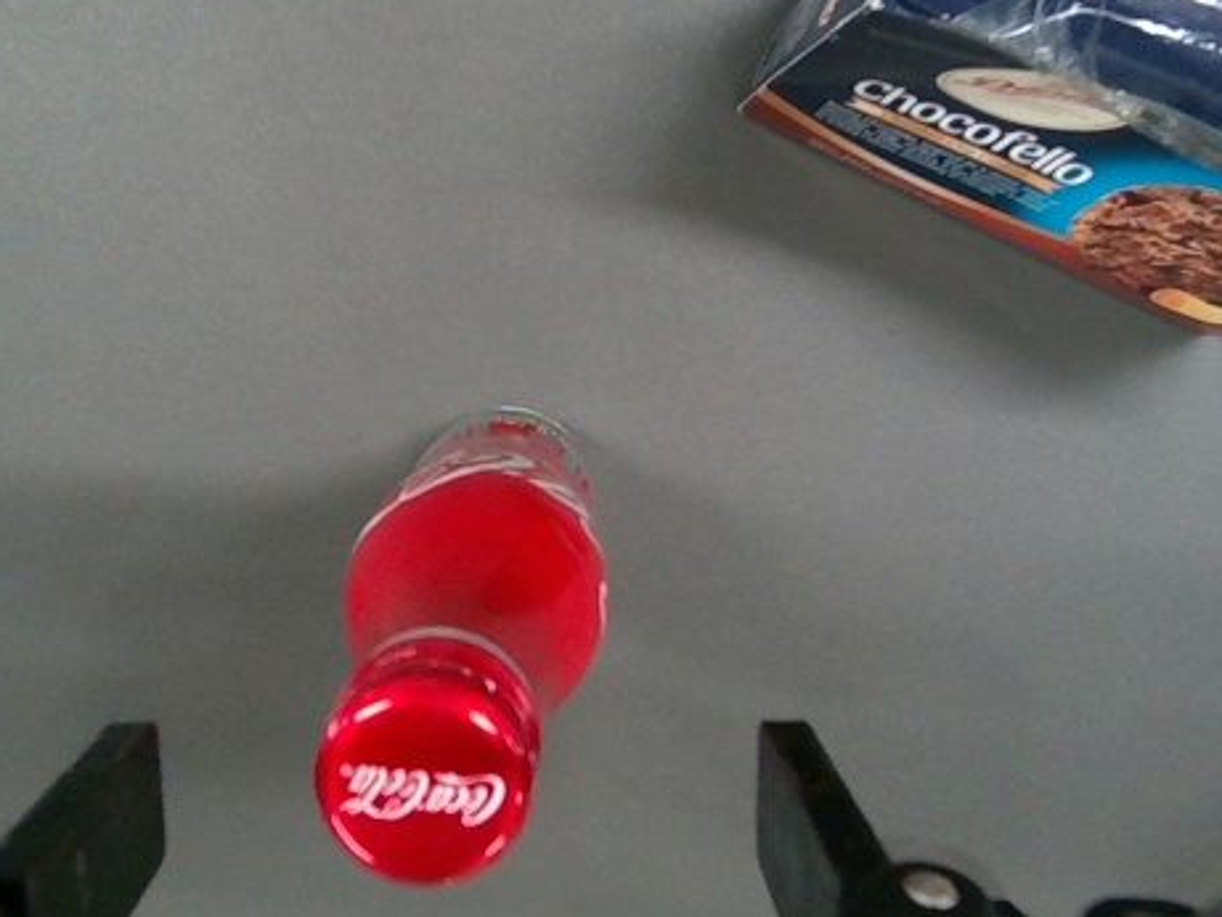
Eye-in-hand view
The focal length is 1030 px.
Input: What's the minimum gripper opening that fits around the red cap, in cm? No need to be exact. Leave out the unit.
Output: 3
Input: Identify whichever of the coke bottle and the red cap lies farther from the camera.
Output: coke bottle
